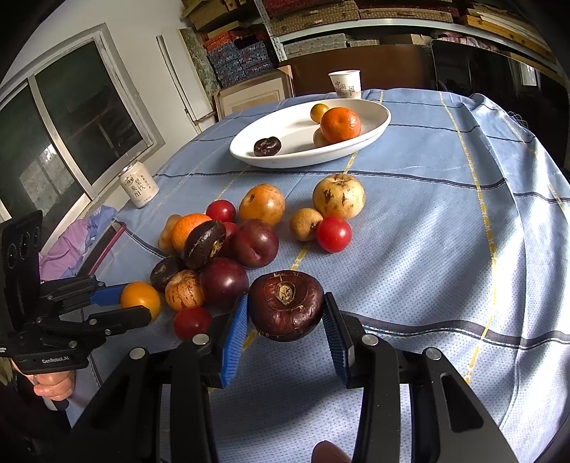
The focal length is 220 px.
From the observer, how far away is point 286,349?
0.426 feet

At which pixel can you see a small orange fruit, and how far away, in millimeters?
(141,299), 144 millimeters

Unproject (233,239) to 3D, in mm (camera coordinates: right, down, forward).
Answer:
(-41, -3, 169)

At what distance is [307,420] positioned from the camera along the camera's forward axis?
88 millimetres

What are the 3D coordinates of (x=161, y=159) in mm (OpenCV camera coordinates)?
(-846, -567, 1238)

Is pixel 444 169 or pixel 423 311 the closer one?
pixel 423 311

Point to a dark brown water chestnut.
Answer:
[286,305]

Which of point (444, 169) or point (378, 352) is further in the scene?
point (444, 169)

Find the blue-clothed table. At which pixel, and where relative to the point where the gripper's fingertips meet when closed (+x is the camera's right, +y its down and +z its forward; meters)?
(428, 232), offset (0.115, -0.045, 0.024)

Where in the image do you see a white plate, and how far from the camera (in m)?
(374,134), 0.219 m

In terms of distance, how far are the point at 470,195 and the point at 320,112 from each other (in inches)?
11.05

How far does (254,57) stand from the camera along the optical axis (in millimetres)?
1122

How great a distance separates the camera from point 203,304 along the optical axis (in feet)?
0.53

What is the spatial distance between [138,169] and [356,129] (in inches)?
15.58

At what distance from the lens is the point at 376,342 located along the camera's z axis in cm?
7.4

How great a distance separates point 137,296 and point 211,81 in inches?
72.43

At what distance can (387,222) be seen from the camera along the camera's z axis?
17.4cm

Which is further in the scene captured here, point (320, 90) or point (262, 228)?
point (320, 90)

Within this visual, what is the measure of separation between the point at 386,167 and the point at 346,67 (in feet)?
3.86

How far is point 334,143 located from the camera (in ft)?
0.76

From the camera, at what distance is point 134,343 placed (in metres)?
0.16
